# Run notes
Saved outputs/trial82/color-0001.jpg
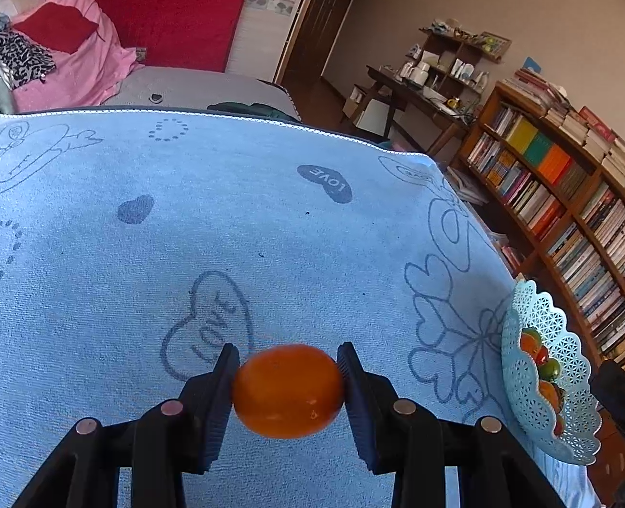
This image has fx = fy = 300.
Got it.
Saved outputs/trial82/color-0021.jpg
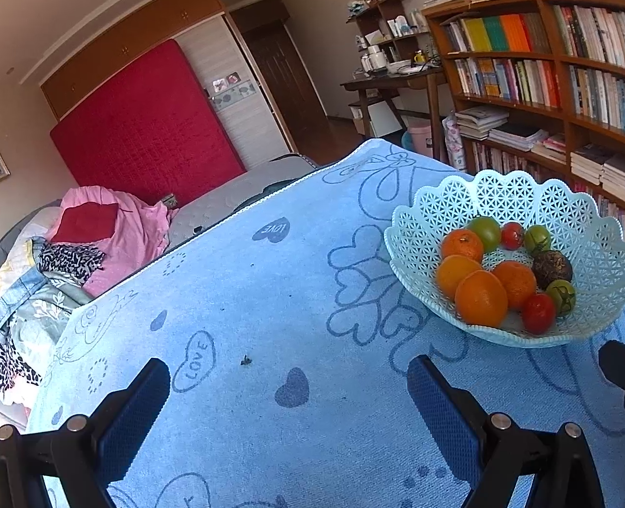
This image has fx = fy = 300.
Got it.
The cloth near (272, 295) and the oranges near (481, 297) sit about two hundred twenty-three millimetres from each other.
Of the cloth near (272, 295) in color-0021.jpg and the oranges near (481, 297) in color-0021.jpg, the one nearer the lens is the oranges.
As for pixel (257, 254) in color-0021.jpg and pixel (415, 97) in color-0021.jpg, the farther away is pixel (415, 97) in color-0021.jpg.
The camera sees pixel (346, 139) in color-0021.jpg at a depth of three thousand four hundred sixty-two millimetres.
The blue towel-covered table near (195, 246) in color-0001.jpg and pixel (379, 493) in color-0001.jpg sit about two hundred fifteen millimetres from each other.
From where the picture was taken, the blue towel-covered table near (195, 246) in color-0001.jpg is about two hundred twelve millimetres away.
